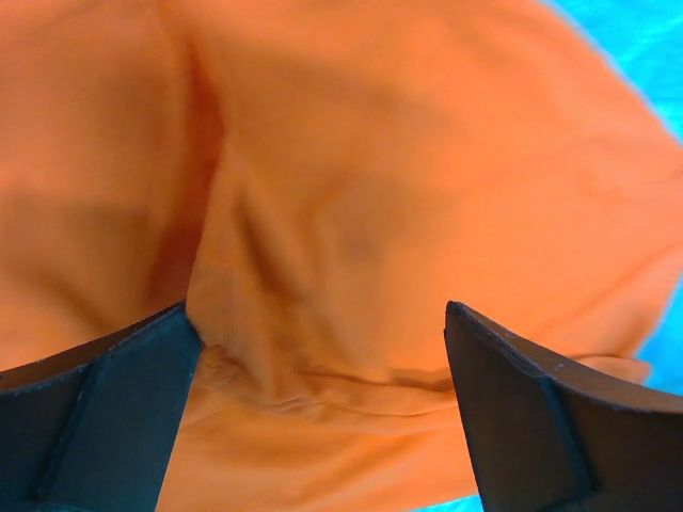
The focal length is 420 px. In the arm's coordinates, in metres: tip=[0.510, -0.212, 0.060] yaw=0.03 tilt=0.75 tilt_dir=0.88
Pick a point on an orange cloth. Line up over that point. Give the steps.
Orange cloth: at (370, 162)
Going straight down, the gripper lands at: (278, 272)
Gap right in the picture ≈ 0.045 m
Gap up in the picture ≈ 0.045 m
Picture right, in the arm's axes = (cos(yaw), sin(yaw)) = (cos(0.03), sin(0.03)) = (1.000, 0.030)
Picture up, in the arm's axes = (-sin(yaw), cos(yaw)) = (-0.030, 1.000)
Move = gap right · picture right + gap up · picture up = 0.045 · (1.000, 0.030) + 0.045 · (-0.030, 1.000) = (0.044, 0.046) m
Goal = tip + move = (0.510, -0.212) + (0.044, 0.046) = (0.554, -0.166) m
Distance to move = √(0.044² + 0.046²) = 0.064 m
Already lined up (within 0.02 m)? 0.064 ≥ 0.02, so no
